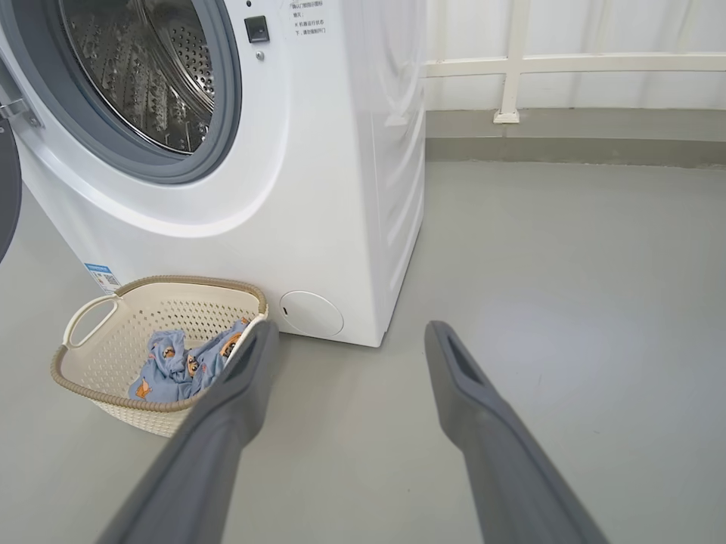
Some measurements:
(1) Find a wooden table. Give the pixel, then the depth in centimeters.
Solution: Wooden table not visible
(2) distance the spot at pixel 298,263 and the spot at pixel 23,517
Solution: 50.1 centimetres
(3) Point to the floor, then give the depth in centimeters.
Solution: 611,302, 64.5 centimetres
